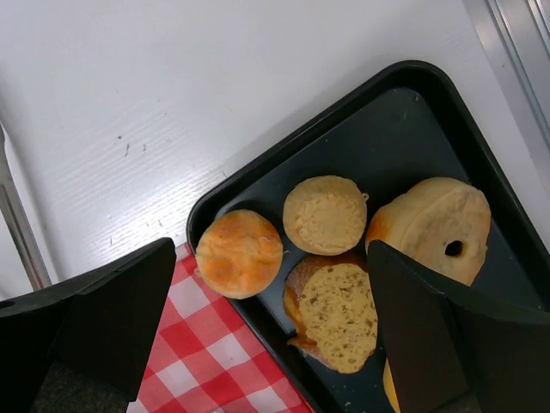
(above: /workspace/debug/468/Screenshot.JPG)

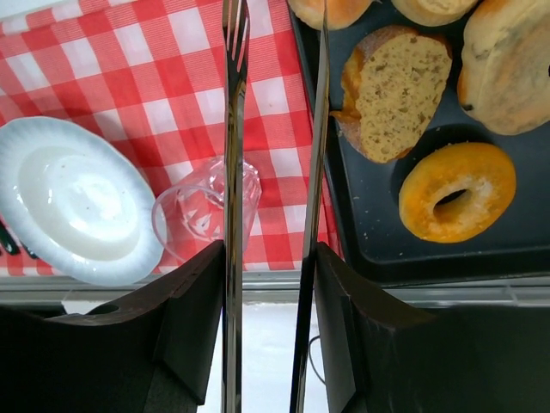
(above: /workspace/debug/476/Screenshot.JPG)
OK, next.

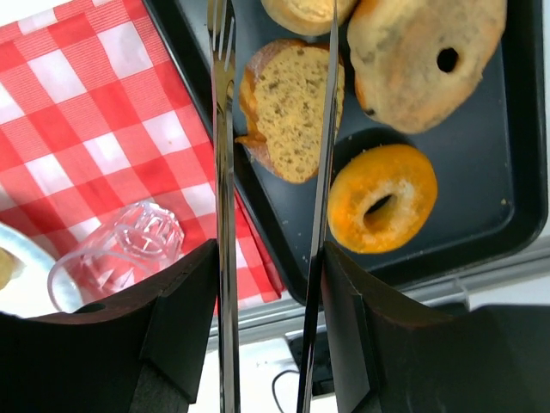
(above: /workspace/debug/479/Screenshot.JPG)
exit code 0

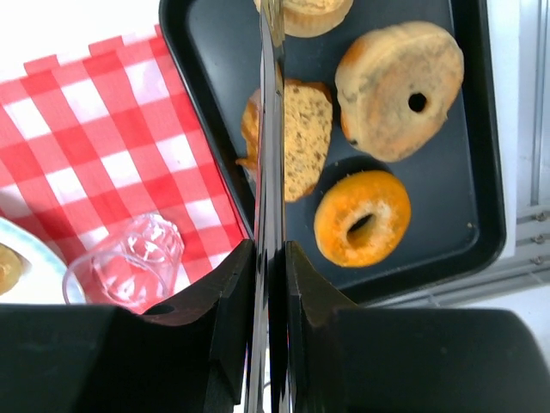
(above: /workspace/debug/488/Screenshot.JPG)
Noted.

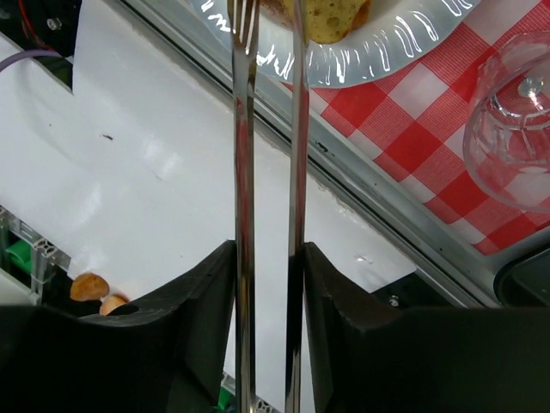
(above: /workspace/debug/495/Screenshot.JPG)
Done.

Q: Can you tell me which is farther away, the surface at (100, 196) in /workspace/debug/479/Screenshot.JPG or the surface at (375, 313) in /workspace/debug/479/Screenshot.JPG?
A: The surface at (100, 196) in /workspace/debug/479/Screenshot.JPG.
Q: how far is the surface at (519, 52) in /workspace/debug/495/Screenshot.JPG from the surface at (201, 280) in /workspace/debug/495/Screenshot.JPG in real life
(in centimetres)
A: 20.7 cm.
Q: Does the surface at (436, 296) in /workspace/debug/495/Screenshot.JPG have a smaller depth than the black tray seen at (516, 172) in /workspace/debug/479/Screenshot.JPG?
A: No.
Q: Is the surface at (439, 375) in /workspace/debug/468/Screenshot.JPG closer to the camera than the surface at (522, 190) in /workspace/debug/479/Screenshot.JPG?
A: Yes.
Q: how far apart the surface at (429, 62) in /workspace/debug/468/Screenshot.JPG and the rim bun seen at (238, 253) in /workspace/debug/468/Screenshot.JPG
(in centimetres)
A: 20.0 cm.
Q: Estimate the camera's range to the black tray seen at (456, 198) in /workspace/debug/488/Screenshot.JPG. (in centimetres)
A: 34.0 cm.
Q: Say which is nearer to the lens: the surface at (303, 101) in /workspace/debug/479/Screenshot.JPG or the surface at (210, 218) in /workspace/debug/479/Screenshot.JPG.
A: The surface at (303, 101) in /workspace/debug/479/Screenshot.JPG.
